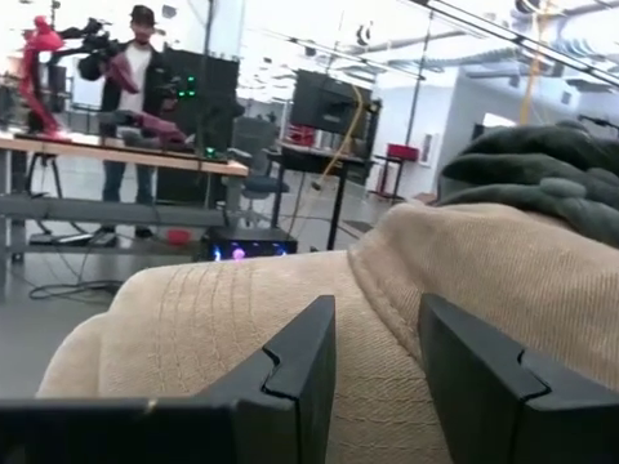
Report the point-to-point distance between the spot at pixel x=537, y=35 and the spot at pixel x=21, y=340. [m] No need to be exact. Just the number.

4.9

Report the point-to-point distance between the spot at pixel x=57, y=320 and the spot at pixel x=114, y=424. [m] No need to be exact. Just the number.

2.2

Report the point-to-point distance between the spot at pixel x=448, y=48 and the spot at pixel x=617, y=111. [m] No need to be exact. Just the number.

1.9

